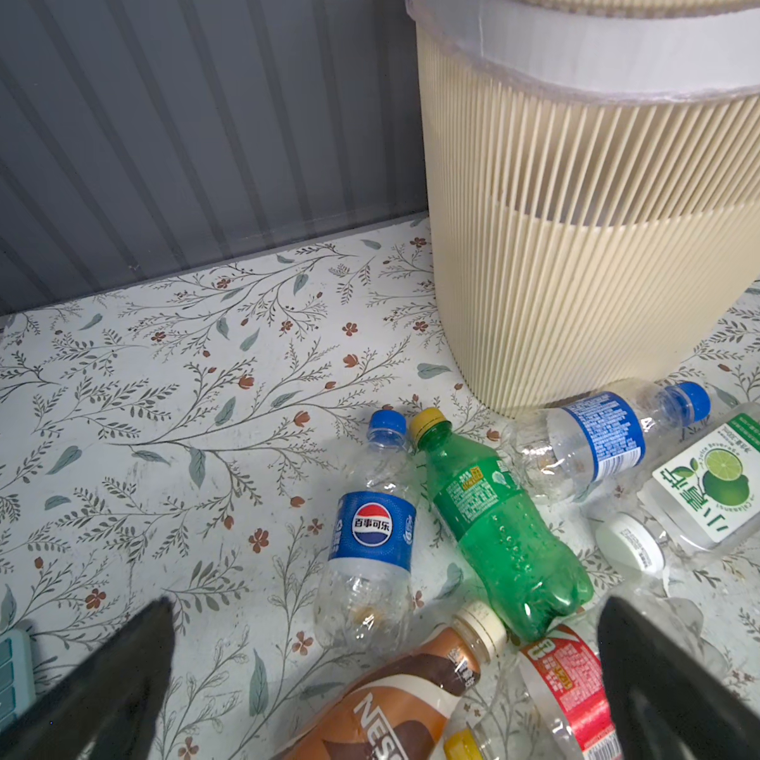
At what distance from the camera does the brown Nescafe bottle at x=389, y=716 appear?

8.9 in

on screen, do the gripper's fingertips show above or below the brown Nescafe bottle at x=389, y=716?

above

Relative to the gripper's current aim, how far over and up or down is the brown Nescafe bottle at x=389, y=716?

0.2 in right and 6.4 in down

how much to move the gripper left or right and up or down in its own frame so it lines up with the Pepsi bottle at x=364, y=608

0.4 in left and 5.6 in down

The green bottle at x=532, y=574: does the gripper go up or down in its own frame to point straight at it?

down

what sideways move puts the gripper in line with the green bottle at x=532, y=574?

3.6 in right

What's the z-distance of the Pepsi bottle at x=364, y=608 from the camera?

10.1 in

